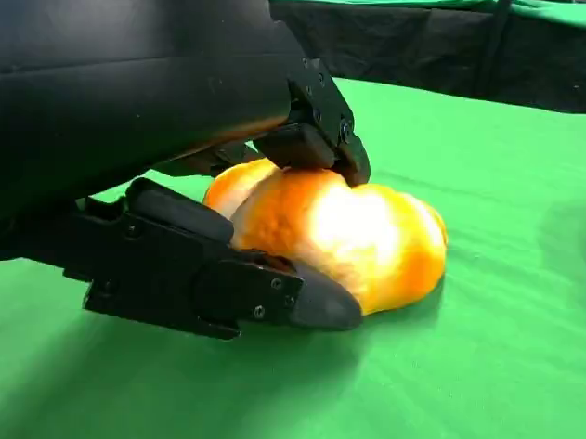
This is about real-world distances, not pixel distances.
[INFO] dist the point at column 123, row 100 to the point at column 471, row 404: 124 mm
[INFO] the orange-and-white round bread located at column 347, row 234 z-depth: 127 mm
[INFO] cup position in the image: Not visible
